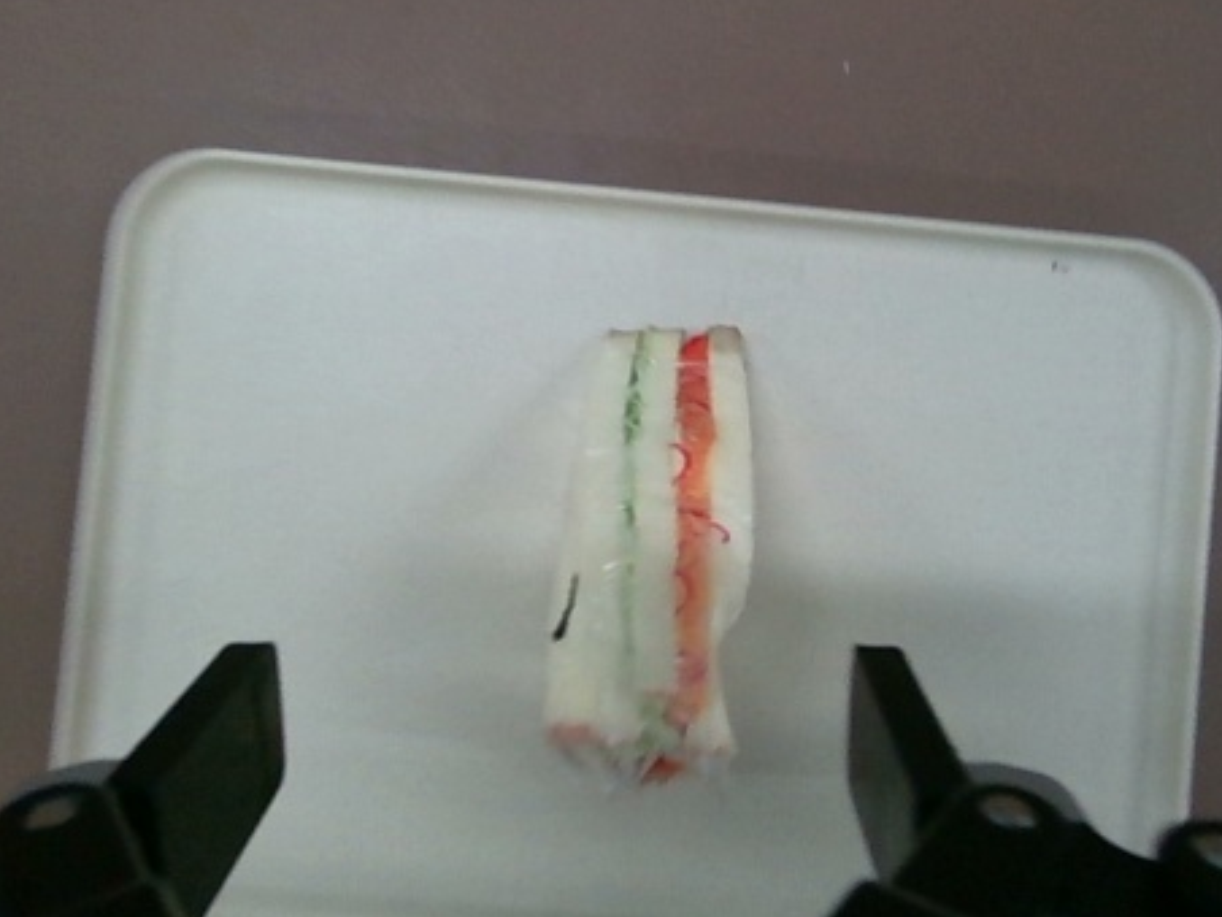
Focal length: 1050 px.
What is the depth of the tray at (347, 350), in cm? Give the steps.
Physical span ≈ 38.4 cm
Edge pixels: (76, 541), (1198, 649)
Span in pixels = sqrt((1198 - 76)^2 + (649 - 541)^2) = 1127 px
Distance = focal length * physical span / span in pixels = 1050 * 38.4 / 1127 = 35.8 cm
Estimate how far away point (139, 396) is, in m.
0.354
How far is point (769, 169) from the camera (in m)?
0.364
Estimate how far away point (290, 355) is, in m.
0.356
